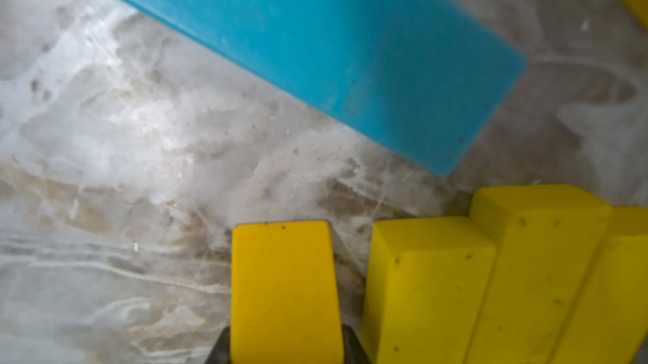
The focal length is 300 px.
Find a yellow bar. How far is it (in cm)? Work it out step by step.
Pixel: (286, 326)
Edges: (231, 313), (338, 307)
Size in the image = sqrt((338 - 231)**2 + (313 - 307)**2) = 107 px
Physical size ~ 2.9 cm
Distance = focal length * physical size / size in the image = 300 * 2.9 / 107 = 8.1 cm
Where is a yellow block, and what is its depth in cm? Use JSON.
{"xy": [430, 257], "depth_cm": 8.0}
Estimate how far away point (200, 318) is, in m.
0.10
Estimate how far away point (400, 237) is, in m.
0.08
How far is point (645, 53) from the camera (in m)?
0.08
